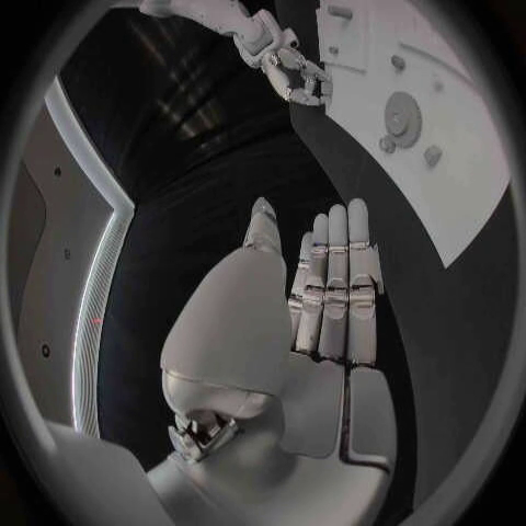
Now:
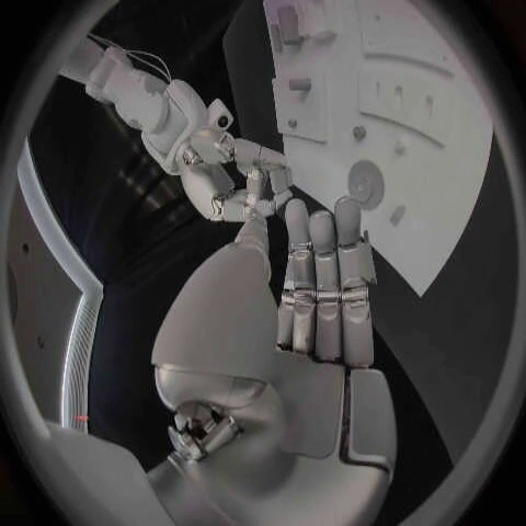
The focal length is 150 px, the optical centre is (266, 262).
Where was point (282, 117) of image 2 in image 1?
[324, 44]
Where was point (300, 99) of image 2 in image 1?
[342, 26]
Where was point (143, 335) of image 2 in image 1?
[166, 252]
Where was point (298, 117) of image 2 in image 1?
[339, 44]
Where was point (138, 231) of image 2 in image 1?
[172, 157]
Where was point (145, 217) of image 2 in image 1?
[180, 143]
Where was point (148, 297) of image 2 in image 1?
[176, 218]
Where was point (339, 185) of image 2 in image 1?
[375, 117]
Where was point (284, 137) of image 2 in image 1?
[325, 67]
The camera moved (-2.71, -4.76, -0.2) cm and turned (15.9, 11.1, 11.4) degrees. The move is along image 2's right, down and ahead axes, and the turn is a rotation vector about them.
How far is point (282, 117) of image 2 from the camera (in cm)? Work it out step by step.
In image 1: (324, 44)
Lens distortion: too large to triangulate
Depth by eye ≈ 26.1 cm
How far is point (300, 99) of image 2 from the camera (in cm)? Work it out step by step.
In image 1: (342, 26)
Lens distortion: too large to triangulate
Depth by eye ≈ 19.5 cm
